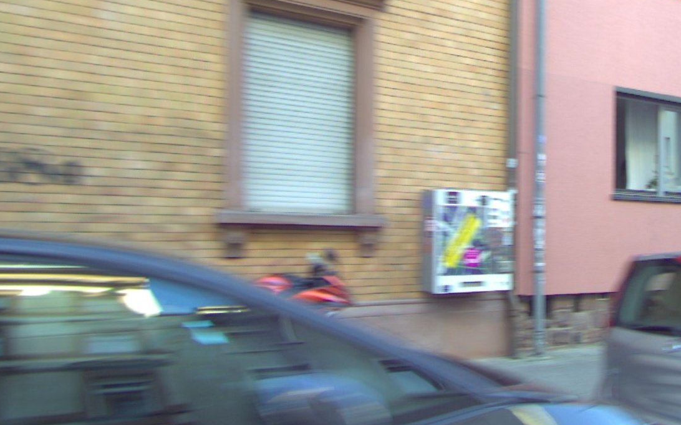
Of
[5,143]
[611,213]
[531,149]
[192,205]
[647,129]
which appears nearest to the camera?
[5,143]

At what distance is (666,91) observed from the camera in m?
7.71

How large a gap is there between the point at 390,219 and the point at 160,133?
2252 millimetres

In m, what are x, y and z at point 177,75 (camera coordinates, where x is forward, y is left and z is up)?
(5.59, 1.36, 1.12)

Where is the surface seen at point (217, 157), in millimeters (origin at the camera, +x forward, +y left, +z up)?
(5653, 1052, 460)

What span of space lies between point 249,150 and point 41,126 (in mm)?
1623

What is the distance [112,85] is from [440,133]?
3.10 meters

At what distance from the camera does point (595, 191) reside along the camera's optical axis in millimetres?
7261

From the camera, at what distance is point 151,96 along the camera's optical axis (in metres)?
5.48

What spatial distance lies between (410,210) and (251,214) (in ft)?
5.56

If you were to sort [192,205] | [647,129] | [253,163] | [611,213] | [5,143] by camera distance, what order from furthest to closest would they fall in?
[647,129], [611,213], [253,163], [192,205], [5,143]

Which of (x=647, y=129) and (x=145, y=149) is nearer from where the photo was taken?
(x=145, y=149)

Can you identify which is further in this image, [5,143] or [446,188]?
[446,188]

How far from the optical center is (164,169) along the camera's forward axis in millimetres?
5487

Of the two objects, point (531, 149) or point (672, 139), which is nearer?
point (531, 149)

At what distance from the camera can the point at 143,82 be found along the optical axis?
546cm

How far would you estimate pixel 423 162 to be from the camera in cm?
647

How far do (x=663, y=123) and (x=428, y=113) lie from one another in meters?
4.57

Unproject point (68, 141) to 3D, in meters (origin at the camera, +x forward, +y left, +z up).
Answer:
(5.28, 2.10, 0.53)

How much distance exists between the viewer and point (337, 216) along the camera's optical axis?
234 inches

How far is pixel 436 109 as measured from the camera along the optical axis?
650 cm

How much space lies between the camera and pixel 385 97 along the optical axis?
6.27 meters

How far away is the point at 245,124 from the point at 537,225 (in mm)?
3321
